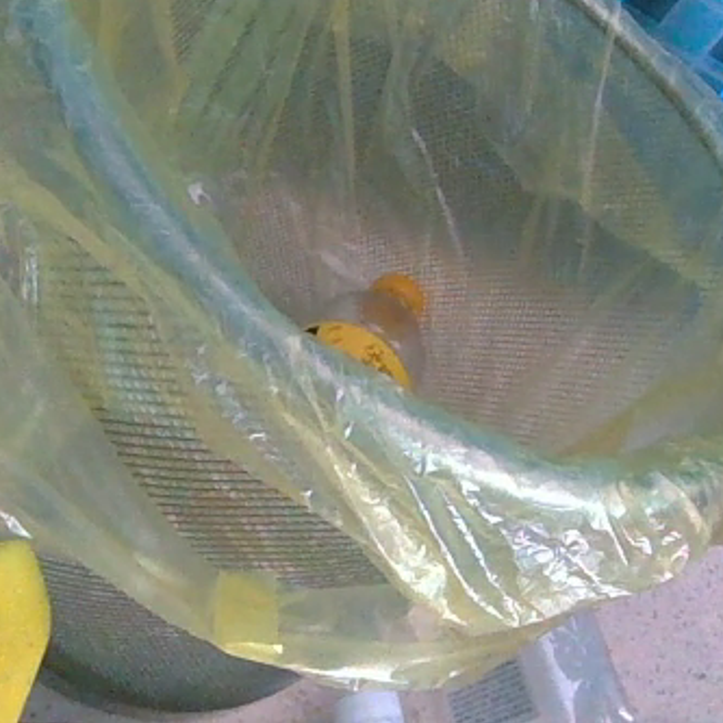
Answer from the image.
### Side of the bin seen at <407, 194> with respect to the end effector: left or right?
left

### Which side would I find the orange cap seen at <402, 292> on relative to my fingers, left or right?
left

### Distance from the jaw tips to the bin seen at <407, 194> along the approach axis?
~33 cm

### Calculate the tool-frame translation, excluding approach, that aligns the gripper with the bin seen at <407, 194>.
left by 3 cm, then down by 8 cm

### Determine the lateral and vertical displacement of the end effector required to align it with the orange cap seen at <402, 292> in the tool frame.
left by 3 cm, then down by 13 cm

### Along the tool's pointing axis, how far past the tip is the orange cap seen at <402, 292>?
~32 cm

